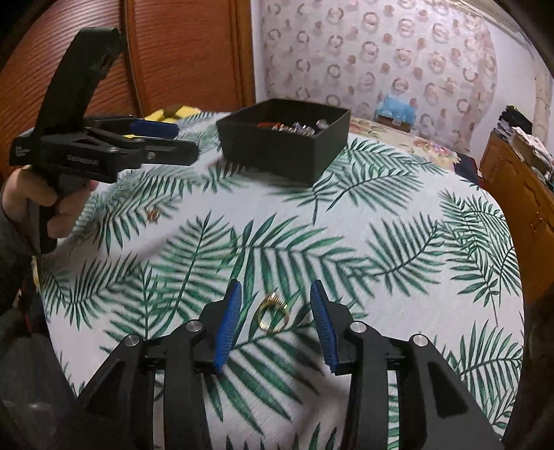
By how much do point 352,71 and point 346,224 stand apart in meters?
2.052

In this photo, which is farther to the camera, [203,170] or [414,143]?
[414,143]

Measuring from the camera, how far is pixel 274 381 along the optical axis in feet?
0.335

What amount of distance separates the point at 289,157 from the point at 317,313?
15.7 cm

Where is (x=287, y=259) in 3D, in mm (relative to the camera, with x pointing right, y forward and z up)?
(9, 159, -19)

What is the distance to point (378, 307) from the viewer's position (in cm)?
12.9

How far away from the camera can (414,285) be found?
0.136 meters

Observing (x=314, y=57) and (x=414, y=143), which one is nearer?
(x=414, y=143)

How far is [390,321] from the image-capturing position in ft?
0.394

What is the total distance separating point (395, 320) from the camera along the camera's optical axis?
12.0 centimetres

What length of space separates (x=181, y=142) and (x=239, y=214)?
0.085 metres

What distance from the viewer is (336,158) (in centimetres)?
25.7

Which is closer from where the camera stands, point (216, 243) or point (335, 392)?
point (335, 392)

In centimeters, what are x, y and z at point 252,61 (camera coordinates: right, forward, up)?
(-24.3, 167.7, 178.4)

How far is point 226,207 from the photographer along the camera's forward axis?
0.659 feet

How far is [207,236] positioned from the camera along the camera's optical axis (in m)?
0.178

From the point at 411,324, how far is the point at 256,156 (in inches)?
8.67

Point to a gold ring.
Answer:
(273, 312)
